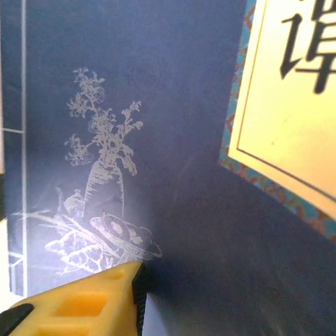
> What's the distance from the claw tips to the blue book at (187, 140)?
About 4.7 centimeters straight-line.
